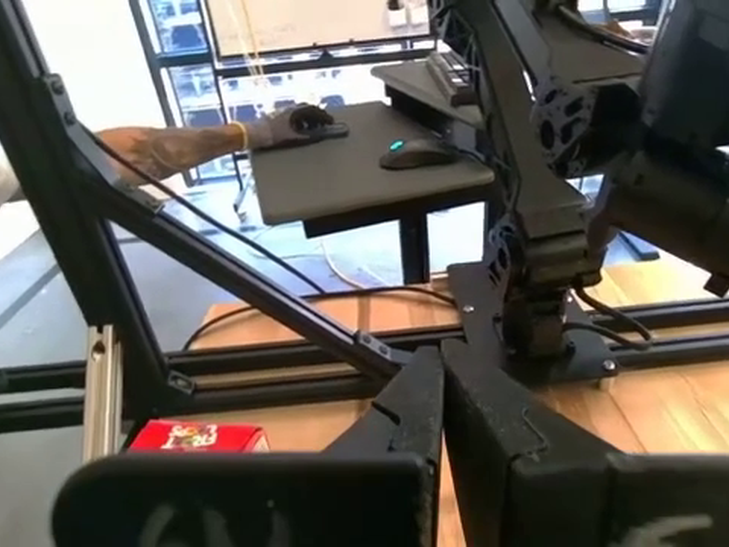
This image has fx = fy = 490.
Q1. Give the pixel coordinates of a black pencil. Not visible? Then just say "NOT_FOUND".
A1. NOT_FOUND

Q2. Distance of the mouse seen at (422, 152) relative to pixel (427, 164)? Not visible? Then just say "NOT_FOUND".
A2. Roughly 0.021 m

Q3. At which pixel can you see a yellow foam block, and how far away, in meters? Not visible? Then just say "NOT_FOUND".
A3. NOT_FOUND

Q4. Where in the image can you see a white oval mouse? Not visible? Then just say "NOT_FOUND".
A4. NOT_FOUND

